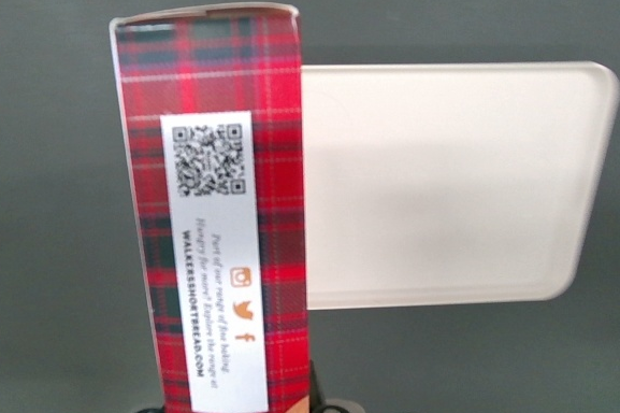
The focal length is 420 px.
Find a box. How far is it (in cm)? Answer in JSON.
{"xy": [221, 226], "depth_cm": 9.1}
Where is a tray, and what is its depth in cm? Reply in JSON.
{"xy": [448, 183], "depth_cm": 44.8}
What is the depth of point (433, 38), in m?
0.401
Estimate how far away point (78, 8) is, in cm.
37.8
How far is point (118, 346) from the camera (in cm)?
50.0
